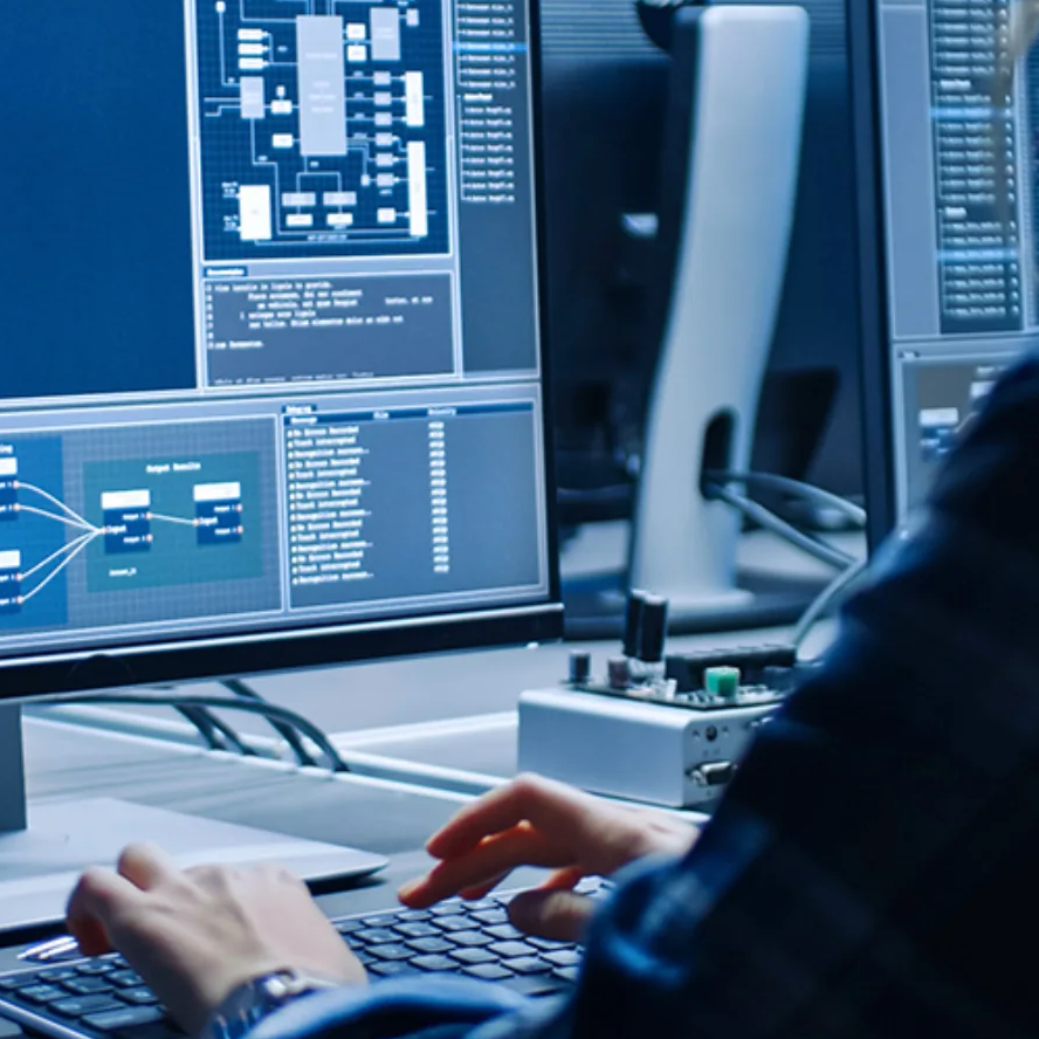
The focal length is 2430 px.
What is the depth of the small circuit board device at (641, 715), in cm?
126.3
